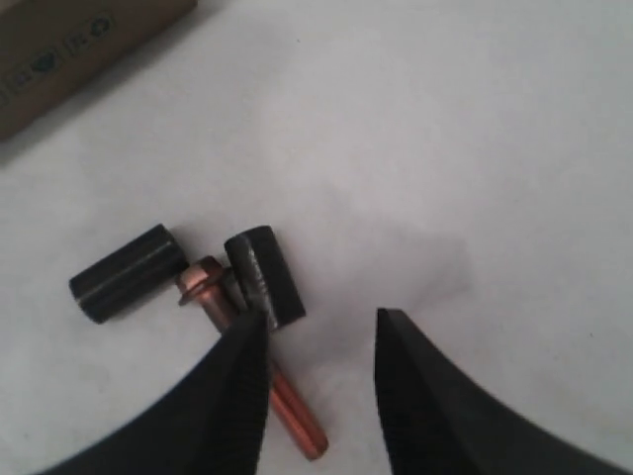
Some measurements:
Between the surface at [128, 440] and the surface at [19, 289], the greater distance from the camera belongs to the surface at [19, 289].
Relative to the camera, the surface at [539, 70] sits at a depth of 20.1 cm.
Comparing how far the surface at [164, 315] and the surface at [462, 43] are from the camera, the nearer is the surface at [164, 315].
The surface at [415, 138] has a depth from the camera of 18.9 cm.
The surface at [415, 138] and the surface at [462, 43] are 4.6 cm apart.
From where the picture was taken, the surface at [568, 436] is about 17.4 cm away.
